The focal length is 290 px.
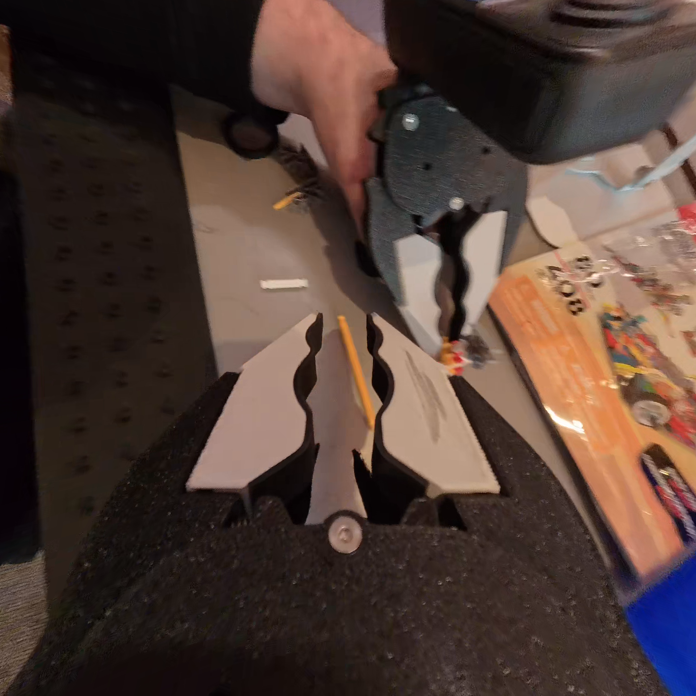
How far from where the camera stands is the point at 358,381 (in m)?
0.211

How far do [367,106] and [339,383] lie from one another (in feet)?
0.544

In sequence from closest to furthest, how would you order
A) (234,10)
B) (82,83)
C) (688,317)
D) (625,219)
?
(234,10) → (82,83) → (688,317) → (625,219)

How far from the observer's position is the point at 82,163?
0.198 meters

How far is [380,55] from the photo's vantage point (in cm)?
15.2

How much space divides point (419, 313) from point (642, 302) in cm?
23.4

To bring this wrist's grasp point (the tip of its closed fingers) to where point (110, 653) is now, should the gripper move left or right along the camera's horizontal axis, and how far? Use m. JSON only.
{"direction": "left", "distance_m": 0.032}

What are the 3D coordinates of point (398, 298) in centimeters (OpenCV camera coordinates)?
(3.1, -3.0, 17.9)

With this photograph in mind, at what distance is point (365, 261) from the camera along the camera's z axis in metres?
0.230

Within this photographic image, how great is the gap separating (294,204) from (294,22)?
0.331 feet

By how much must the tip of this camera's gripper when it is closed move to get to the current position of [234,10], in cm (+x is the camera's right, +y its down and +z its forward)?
(-6.3, -17.0, 0.8)

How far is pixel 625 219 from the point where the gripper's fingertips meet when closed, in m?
0.321

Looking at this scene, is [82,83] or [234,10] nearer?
[234,10]

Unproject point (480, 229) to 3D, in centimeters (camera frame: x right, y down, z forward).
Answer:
(7.5, -6.7, 16.6)

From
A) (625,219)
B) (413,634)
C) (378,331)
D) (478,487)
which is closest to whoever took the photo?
(413,634)

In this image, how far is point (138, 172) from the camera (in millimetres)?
205

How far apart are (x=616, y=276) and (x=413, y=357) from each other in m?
0.285

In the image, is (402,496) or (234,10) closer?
(402,496)

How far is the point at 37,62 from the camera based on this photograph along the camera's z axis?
0.208 meters

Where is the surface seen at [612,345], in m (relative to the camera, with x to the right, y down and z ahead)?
(0.222, -0.002, 0.245)

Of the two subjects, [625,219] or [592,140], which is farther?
[625,219]

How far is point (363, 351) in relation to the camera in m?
0.222

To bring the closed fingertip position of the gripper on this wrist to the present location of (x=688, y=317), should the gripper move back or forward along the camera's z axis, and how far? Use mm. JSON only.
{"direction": "forward", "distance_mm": 111}

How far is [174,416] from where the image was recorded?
0.175 meters

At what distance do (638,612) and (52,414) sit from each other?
1.300ft

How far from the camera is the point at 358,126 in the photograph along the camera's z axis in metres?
0.159

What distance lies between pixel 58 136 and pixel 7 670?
4.140ft
